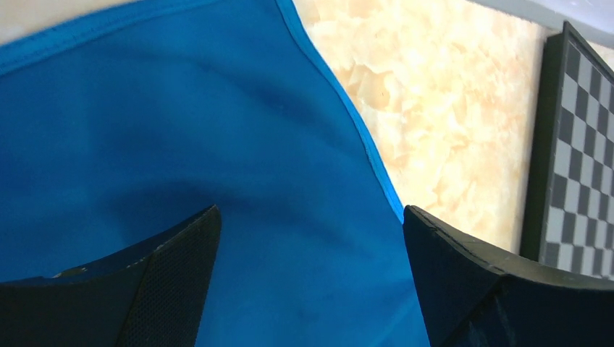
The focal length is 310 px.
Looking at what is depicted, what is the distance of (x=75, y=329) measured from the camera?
5.9 centimetres

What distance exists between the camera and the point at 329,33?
0.187m

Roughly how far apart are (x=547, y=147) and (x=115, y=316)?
0.385 m

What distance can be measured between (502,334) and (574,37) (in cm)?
39.9

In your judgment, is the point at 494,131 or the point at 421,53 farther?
the point at 494,131

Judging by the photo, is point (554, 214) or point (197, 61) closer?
point (197, 61)

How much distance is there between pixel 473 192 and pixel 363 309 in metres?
0.148

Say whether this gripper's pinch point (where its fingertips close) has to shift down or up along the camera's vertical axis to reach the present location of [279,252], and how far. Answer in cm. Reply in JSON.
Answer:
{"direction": "down", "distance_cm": 2.4}

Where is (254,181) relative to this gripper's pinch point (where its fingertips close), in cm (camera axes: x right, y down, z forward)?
(-3.0, -1.5, 1.4)

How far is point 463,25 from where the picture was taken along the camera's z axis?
0.848ft

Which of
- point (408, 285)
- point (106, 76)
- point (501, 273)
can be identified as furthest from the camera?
point (408, 285)

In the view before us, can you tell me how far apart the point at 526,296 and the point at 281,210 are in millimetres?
125

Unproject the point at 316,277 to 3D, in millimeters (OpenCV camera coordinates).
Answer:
(3, 62, 187)

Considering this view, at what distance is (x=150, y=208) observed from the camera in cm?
13.8

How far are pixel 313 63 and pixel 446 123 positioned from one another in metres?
0.131

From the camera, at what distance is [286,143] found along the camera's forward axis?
0.567 feet

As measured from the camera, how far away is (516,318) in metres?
0.066

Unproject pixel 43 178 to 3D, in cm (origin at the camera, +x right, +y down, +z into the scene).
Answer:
(-10.2, 0.2, 11.7)

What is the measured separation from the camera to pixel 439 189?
0.818 ft

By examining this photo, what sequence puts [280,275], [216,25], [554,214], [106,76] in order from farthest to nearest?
[554,214] → [280,275] → [216,25] → [106,76]

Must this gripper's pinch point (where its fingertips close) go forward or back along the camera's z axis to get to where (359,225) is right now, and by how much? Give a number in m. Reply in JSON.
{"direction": "forward", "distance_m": 0.054}

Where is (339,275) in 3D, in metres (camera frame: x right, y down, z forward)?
(0.017, 0.064, 0.196)

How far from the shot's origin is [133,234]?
5.31 inches

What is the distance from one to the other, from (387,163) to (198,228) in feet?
0.457

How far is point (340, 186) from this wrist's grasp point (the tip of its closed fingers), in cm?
4.9

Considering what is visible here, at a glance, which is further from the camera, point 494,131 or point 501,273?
point 494,131

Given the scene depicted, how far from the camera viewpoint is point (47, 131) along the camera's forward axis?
0.117m
